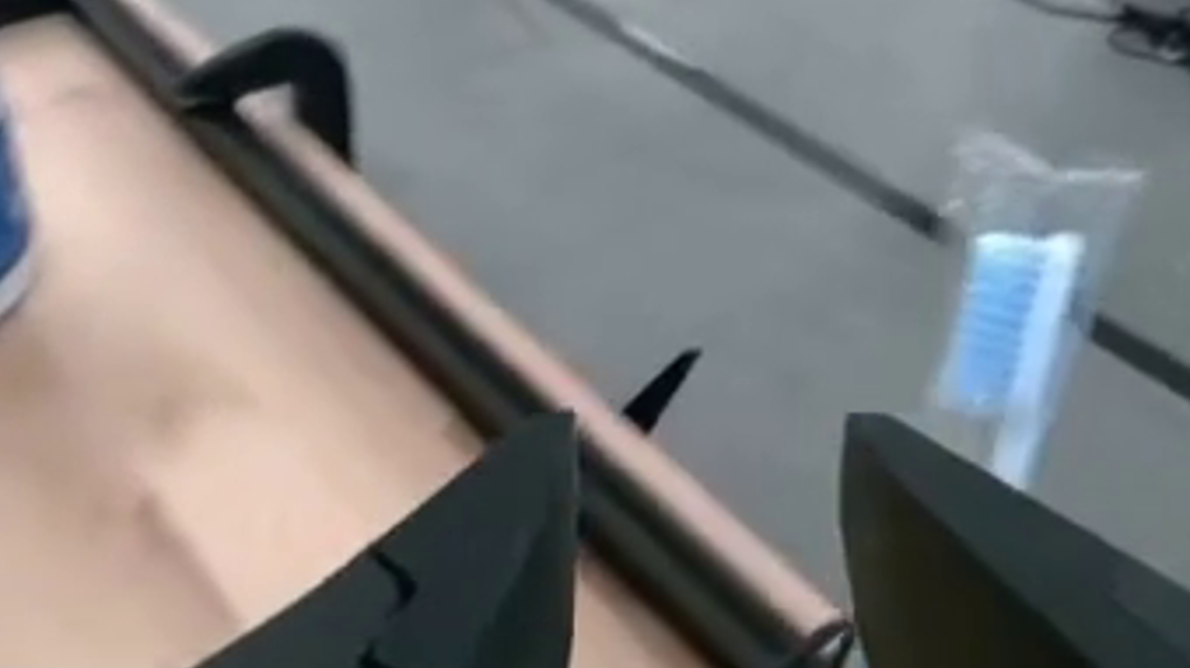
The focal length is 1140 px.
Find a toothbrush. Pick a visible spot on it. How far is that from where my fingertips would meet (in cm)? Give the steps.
Where the fingertips would meet: pixel (712, 456), depth ≈ 10.9 cm
Toothbrush: pixel (1009, 330), depth ≈ 17.5 cm
Forward = object depth - fingertip depth = 17.5 - 10.9 = 6.6 cm
Right of the fingertips ≈ 5.2 cm
Down from the fingertips ≈ -0.8 cm
Total distance = sqrt(forward^2 + right^2 + down^2) = sqrt(6.6^2 + 5.2^2 + (-0.8)^2) = 8.4 cm
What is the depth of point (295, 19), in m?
2.34
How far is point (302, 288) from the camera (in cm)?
42.9
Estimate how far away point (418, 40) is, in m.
2.31
